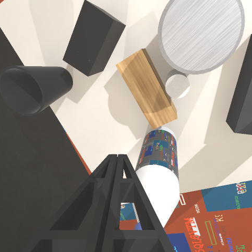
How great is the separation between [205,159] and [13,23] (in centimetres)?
40.7

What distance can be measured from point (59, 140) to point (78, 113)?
1.224 m

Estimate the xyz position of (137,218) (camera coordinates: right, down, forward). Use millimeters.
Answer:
(12, 94, 175)

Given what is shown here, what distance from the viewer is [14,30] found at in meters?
0.302

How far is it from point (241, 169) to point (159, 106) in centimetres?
20.6

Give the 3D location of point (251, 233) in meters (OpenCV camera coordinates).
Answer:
(0.278, 0.238, 0.366)

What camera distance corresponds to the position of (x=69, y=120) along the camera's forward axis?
0.352m

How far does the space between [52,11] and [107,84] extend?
0.444 ft

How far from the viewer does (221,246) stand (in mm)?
403

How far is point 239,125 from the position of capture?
0.773 feet

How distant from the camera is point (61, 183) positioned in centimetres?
168.4

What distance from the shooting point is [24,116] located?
144.6 centimetres

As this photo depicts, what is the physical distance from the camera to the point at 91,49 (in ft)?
0.737

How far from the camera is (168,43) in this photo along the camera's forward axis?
0.515ft

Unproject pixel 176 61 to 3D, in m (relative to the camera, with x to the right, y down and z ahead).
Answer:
(0.048, -0.061, 0.162)

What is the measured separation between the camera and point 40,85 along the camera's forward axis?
22.7 centimetres

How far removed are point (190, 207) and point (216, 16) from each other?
0.366 meters
